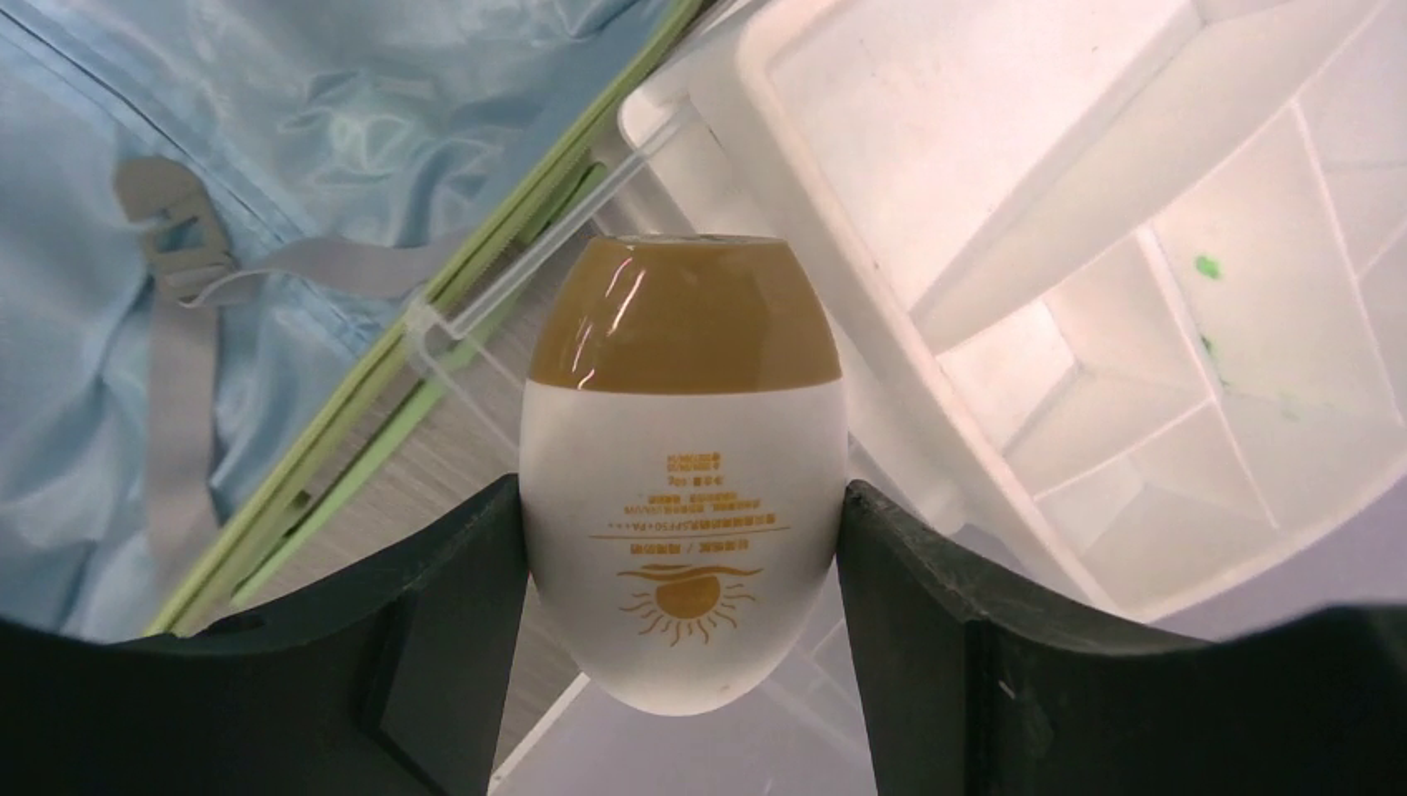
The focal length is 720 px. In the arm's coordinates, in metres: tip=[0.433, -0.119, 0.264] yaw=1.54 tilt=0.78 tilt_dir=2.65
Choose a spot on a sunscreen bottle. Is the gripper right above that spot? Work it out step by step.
Sunscreen bottle: at (684, 481)
Going straight down, the gripper lands at: (680, 493)
Offset right in the image ≈ -0.011 m
Offset up in the image ≈ 0.012 m
Image right, in the arm's axes = (cos(yaw), sin(yaw)) = (cos(1.54), sin(1.54)) = (0.031, 1.000)
Image up, in the arm's axes = (-sin(yaw), cos(yaw)) = (-1.000, 0.031)
Move = offset right * image right + offset up * image up = -0.011 * (0.031, 1.000) + 0.012 * (-1.000, 0.031) = (-0.012, -0.011) m
New position = tip + move = (0.433, -0.119) + (-0.012, -0.011) = (0.421, -0.130) m
Length of the move = sqrt((-0.012)^2 + (-0.011)^2) = 0.016 m
Lined up (within 0.02 m)? 0.016 < 0.02, so yes
